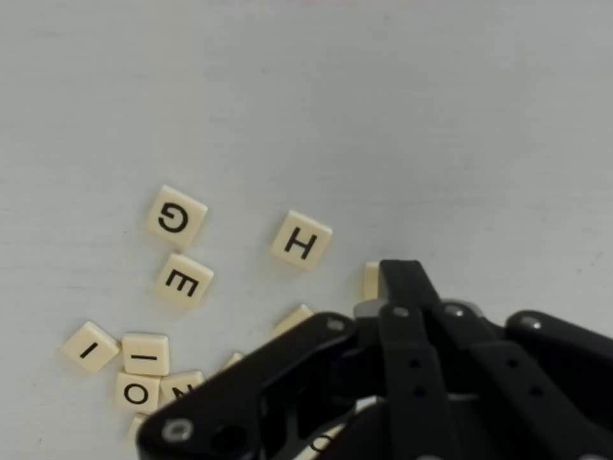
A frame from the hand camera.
From the viewpoint of this photo, the point at (149, 206) is 18.0 cm away.
Of the pair the point at (319, 53) and the point at (86, 268), the one farther out is the point at (86, 268).
The camera depth at the point at (498, 61) is 15.4 cm.
In this image, the depth of the point at (54, 73) is roughly 16.3 cm.
